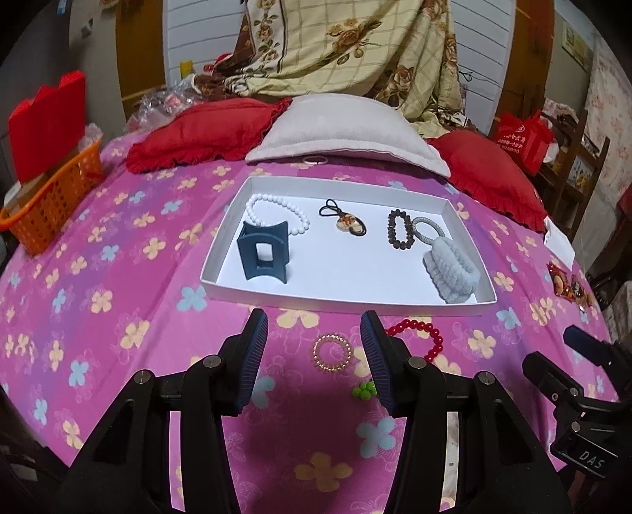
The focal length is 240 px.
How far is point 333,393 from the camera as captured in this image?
0.636 feet

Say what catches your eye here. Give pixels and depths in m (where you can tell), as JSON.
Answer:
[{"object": "white bead bracelet", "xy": [276, 213]}, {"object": "gold spiral hair tie", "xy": [333, 351]}, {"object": "pendant", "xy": [348, 223], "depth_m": 0.335}, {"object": "pink ring", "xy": [315, 159]}, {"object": "fluffy grey scrunchie", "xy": [452, 272], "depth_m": 0.245}, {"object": "brown bead bracelet", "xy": [399, 229]}]

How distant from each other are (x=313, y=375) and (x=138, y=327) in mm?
197

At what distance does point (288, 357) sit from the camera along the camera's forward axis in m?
0.215

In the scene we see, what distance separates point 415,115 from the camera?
87.5 centimetres

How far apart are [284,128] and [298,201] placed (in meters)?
0.192

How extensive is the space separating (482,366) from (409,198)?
28.0 cm

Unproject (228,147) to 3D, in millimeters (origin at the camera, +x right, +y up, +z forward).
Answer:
(-186, 246, 475)

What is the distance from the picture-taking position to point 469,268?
0.245 metres

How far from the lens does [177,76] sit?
32.27 inches

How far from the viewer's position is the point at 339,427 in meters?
0.172

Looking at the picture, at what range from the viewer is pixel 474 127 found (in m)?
0.856

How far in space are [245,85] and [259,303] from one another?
0.864m

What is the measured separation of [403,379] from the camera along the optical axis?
70mm

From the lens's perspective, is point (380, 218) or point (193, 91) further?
point (193, 91)

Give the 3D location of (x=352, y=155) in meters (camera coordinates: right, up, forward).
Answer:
(0.085, 0.218, 0.476)

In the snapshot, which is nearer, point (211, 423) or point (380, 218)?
point (211, 423)

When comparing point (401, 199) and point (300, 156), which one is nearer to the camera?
point (401, 199)
